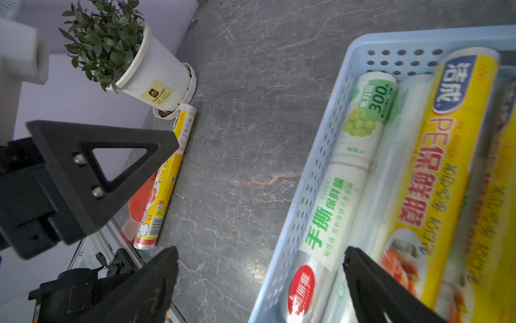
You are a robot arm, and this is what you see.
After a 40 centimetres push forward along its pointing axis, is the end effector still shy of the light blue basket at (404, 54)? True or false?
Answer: false
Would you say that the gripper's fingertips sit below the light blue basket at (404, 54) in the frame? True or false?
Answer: true
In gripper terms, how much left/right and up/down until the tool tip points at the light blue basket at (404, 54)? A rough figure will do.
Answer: right: 16 centimetres, then up: 9 centimetres
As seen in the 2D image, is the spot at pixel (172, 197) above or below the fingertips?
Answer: above
